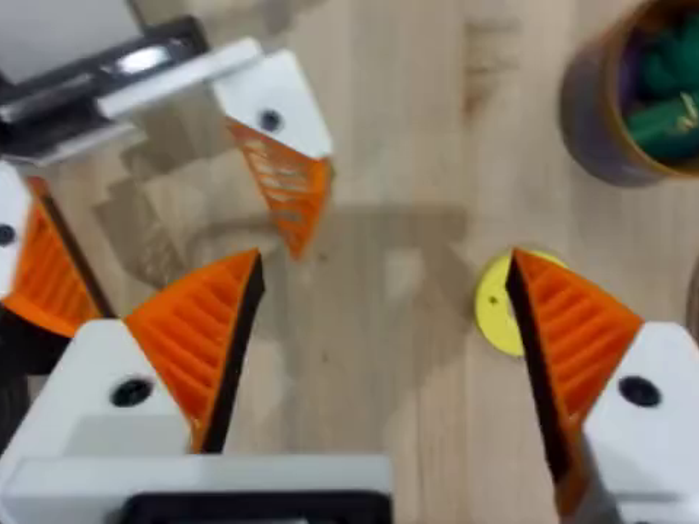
farther from camera: the surface at (425, 240) or the surface at (208, 287)?
Answer:
The surface at (425, 240).
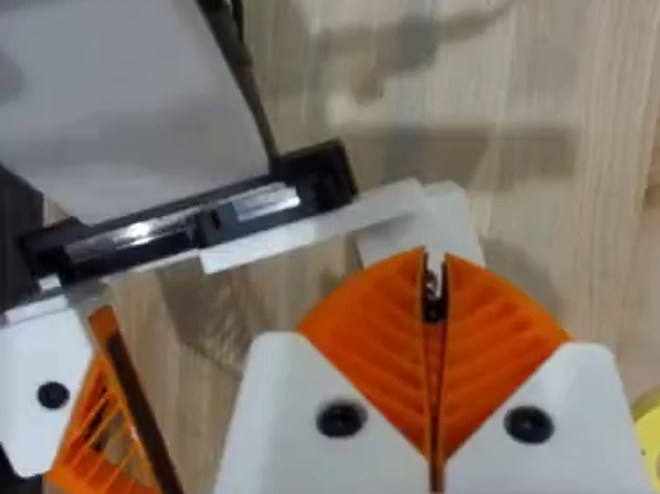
farther from camera: the surface at (509, 252) or the surface at (48, 11)?
Answer:
The surface at (509, 252).
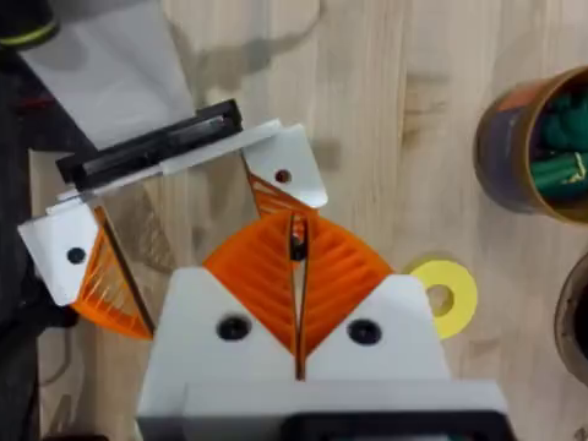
farther from camera: the surface at (358, 194) or the surface at (23, 206)?
Answer:
The surface at (23, 206).
